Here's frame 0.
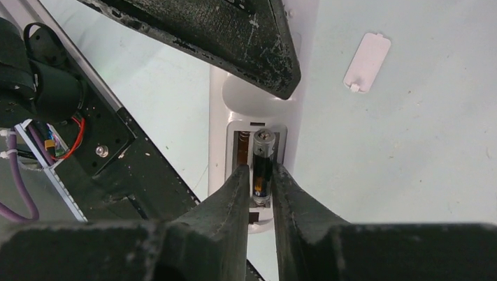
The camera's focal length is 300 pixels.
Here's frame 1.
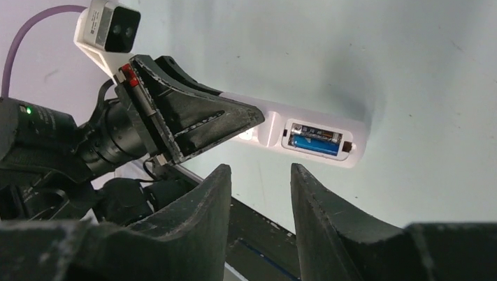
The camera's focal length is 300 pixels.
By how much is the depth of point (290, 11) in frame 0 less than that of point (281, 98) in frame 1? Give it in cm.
24.1
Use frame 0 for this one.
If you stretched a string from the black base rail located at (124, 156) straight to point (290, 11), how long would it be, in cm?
29.8
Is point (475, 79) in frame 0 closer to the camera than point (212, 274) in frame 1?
no
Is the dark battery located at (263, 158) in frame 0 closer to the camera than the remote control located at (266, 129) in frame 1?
yes
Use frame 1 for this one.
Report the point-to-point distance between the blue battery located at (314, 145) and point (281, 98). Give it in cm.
11.3
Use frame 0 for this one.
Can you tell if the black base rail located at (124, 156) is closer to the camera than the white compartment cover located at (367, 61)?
no
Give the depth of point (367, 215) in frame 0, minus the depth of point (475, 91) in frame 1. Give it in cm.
6.8
